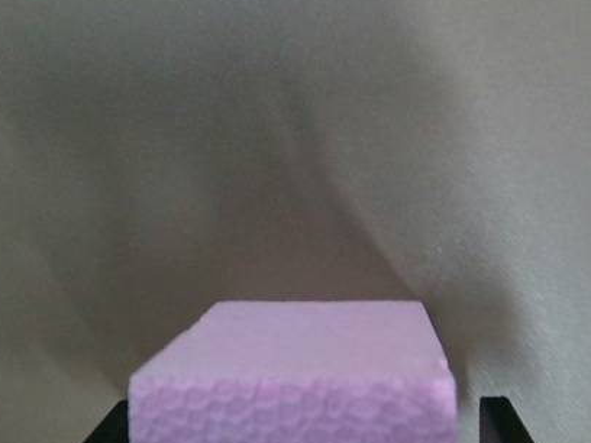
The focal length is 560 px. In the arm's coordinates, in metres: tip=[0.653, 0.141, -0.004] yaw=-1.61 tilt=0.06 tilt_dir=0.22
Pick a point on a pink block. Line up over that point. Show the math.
Pink block: pixel (293, 423)
Spot straight below the gripper: (315, 404)
Error right in the picture ≈ 0.000 m
Error up in the picture ≈ 0.023 m, ignoring height (the point only appears below the landing spot because of the viewpoint)
Picture right, in the arm's axes = (cos(yaw), sin(yaw)) = (cos(-1.61), sin(-1.61)) = (-0.039, -0.999)
Picture up, in the arm's axes = (-sin(yaw), cos(yaw)) = (0.999, -0.039)
Move = error right · picture right + error up · picture up = 0.000 · (-0.039, -0.999) + 0.023 · (0.999, -0.039) = (0.023, -0.001) m
New position = tip + move = (0.653, 0.141) + (0.023, -0.001) = (0.676, 0.140) m
Length of the move = √(0.023² + (-0.001)²) = 0.023 m
Already lined up (within 0.02 m)? 0.023 ≥ 0.02, so no
